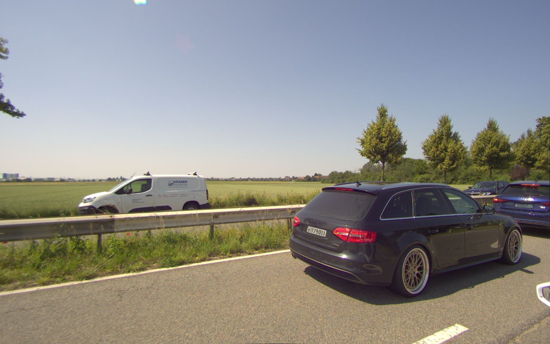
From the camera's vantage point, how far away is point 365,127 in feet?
101

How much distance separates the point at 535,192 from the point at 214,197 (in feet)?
34.6

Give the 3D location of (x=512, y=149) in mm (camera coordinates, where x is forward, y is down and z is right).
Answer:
(49243, -4071, 41183)

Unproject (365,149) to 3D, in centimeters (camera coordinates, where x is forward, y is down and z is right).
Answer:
(2955, -247, 924)

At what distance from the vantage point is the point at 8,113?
15.9 meters

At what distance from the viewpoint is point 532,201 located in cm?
723

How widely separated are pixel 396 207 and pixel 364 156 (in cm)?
2595

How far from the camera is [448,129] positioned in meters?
36.6

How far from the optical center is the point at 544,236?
7.06m

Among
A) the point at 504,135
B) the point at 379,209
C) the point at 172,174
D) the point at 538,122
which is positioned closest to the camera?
the point at 379,209

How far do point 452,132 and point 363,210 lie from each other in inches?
1607

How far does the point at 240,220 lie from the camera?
638 cm

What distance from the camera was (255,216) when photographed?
6.38m

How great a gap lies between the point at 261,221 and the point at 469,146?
48.8m

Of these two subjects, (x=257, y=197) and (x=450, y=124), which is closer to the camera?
(x=257, y=197)

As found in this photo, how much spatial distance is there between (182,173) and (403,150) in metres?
24.8

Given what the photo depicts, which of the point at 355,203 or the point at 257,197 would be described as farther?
the point at 257,197

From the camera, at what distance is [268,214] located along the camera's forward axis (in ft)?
21.6

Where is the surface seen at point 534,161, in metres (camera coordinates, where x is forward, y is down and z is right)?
(47.07, -2.02, 42.92)

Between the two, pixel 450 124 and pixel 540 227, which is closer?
pixel 540 227

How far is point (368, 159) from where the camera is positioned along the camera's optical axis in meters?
29.3

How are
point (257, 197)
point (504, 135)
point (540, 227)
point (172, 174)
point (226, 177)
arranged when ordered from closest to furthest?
point (540, 227) < point (172, 174) < point (226, 177) < point (257, 197) < point (504, 135)

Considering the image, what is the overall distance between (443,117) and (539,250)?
36.0 m
